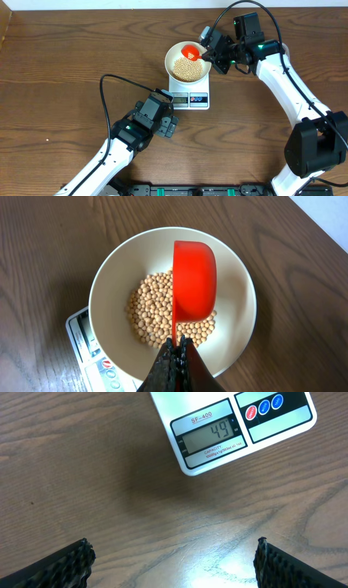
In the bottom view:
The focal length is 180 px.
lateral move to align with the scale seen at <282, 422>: 11.4 centimeters right.
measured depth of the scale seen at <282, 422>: 18.2 centimeters.
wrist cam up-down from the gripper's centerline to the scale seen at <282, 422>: 5.5 centimeters up.
